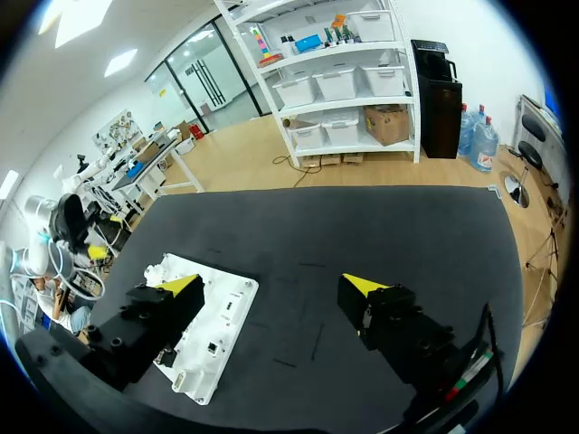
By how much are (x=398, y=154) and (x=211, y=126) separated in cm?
341.8

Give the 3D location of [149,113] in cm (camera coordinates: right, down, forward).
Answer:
(-271.2, -206.4, 292.9)

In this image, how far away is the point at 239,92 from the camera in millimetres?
2806

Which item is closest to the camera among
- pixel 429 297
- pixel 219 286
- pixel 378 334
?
pixel 378 334

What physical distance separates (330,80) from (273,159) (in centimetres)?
105.9

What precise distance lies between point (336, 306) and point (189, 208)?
50.9cm

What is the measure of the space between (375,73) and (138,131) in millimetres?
3954

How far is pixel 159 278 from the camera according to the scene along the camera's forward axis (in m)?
0.368

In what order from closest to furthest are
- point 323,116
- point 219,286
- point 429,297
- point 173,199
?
point 429,297 < point 219,286 < point 173,199 < point 323,116

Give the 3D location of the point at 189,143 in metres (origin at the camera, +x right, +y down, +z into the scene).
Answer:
(-1.711, -1.309, 3.199)

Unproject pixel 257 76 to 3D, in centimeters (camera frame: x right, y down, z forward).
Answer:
(-16.3, -100.6, 115.5)

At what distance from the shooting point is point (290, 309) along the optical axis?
0.835 ft

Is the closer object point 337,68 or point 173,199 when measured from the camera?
point 173,199

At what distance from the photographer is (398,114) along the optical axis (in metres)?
1.051

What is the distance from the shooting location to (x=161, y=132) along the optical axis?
9.718 feet

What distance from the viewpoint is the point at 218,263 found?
1.205 ft

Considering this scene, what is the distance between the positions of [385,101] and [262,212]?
1190mm

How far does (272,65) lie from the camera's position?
1.073 m

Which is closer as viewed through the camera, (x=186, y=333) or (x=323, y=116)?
(x=186, y=333)

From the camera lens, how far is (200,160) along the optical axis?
2781 millimetres

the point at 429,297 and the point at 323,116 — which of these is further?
the point at 323,116

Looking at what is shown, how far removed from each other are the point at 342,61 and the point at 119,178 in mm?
3210

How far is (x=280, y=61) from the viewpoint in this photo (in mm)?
1036
